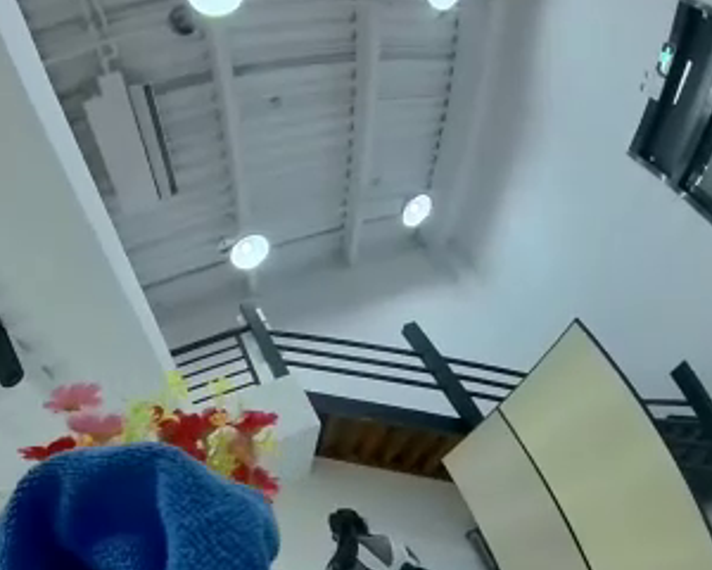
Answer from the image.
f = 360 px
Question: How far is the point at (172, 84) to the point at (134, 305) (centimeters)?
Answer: About 354.1 centimeters, straight-line.

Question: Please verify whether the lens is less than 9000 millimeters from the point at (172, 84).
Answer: Yep.

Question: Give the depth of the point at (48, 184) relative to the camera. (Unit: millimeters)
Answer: Estimated at 886 millimeters.

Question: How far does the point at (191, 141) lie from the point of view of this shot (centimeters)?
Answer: Close to 425.8 centimeters.

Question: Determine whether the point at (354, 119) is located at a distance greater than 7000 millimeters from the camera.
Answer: Nope.

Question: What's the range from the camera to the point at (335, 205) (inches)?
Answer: Approximately 243.9 inches.

